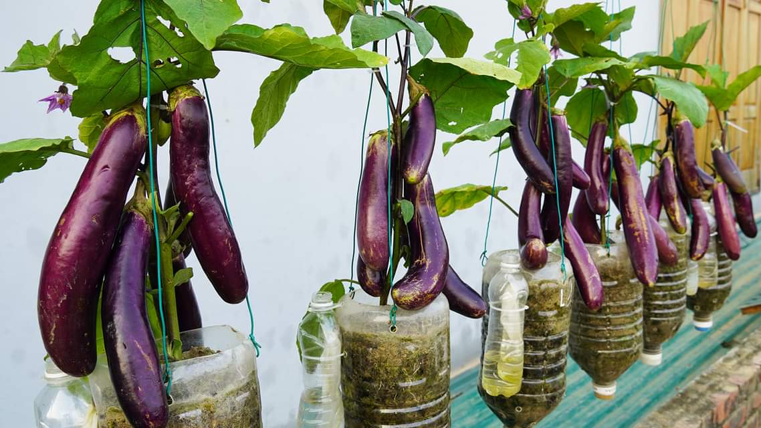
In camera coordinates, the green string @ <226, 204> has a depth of 87.1 cm.
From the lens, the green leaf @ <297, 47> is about 79.1 cm away.
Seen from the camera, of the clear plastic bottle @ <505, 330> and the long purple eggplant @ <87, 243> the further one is the clear plastic bottle.
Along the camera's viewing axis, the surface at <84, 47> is 74.9 cm out.
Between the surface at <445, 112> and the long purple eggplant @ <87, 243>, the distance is 50.0 cm.
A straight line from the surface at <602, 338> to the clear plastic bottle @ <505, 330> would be 32.4 cm long.
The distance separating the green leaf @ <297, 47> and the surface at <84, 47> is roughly 19.0 cm.
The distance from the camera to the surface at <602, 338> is 142.2 cm.
